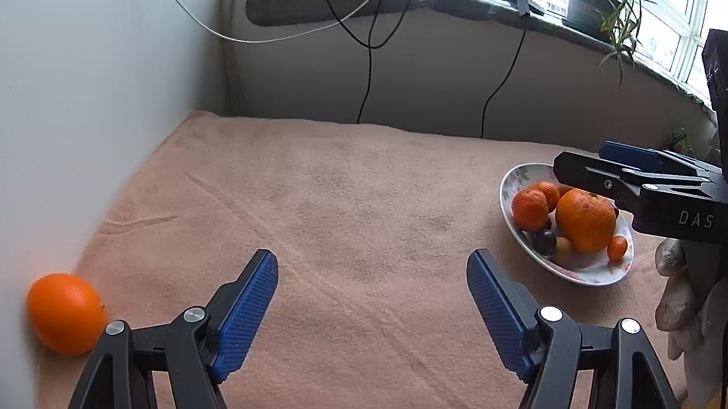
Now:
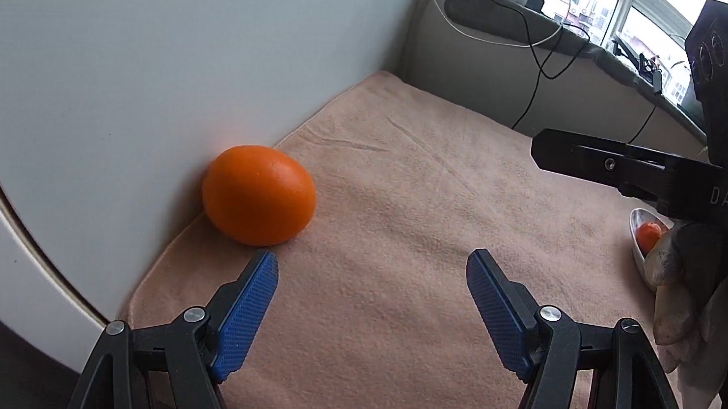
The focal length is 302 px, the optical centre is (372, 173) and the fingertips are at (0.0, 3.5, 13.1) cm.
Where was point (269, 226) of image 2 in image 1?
[81, 340]
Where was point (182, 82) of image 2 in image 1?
out of view
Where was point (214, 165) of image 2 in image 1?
[32, 302]
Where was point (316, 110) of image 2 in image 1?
[119, 192]
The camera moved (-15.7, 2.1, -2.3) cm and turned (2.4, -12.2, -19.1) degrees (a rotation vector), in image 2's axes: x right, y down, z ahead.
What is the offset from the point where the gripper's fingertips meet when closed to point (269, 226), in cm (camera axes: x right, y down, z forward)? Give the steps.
Same point in image 1: (81, 340)
Lens distortion: too large to triangulate
Depth by eye ≈ 17.2 cm
Right of the camera ≈ -6.2 cm
Down from the camera ≈ 3.2 cm
Offset = (right, down, depth) - fingertips = (-6.2, 3.2, 17.2) - (0.0, 3.5, 13.1) = (-6.2, -0.3, 4.1) cm
Between the fingers? no
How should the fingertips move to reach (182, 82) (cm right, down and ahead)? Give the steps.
Same point in image 1: out of view, so can't triangulate
Depth by eye ≈ 13.0 cm
Right of the camera ≈ -9.9 cm
Down from the camera ≈ -4.7 cm
Offset = (right, down, depth) - fingertips = (-9.9, -4.7, 13.0) - (0.0, 3.5, 13.1) = (-9.9, -8.2, -0.1) cm
Between the fingers? no
